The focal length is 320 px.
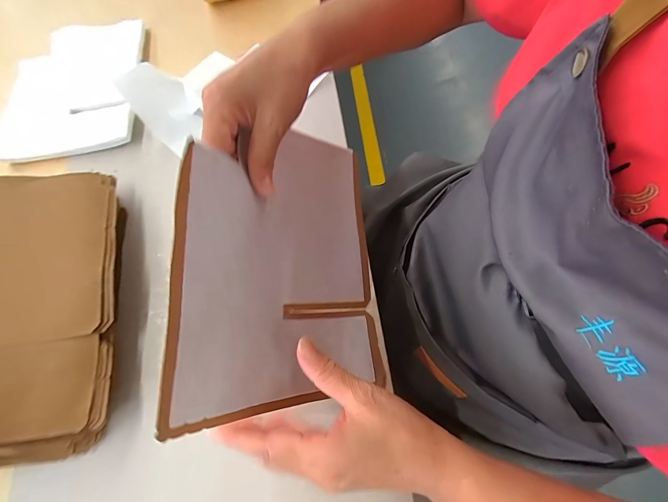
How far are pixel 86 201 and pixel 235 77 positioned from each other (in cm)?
24.7

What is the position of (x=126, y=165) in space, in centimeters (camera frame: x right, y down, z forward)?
(-26.7, -10.9, 40.7)

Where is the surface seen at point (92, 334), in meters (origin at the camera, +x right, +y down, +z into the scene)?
(-0.228, 0.079, 0.299)

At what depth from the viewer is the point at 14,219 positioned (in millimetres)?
325

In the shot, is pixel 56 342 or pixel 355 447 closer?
pixel 355 447

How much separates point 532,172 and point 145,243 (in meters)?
0.389

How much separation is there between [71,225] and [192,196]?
22.0 cm

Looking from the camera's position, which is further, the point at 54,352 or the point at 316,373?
the point at 54,352

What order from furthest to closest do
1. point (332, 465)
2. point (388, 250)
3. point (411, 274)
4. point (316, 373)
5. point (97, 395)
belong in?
point (388, 250)
point (411, 274)
point (97, 395)
point (316, 373)
point (332, 465)

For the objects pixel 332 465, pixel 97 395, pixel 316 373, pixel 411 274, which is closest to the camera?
pixel 332 465

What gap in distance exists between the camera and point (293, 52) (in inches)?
9.59

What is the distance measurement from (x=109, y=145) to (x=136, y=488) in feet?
1.272

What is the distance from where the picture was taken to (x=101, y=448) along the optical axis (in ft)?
0.955

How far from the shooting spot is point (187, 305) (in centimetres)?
20.1

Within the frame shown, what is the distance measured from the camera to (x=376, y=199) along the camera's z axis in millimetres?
524

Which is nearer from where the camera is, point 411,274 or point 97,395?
point 97,395

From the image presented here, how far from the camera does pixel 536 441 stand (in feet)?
1.040

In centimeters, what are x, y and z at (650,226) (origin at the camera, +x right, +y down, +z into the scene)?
(15.8, -1.2, 15.8)

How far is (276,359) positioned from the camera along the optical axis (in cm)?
25.4

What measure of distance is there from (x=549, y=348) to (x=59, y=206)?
0.490 metres

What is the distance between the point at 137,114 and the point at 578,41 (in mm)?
455

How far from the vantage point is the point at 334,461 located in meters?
0.203

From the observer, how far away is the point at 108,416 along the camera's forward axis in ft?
0.982
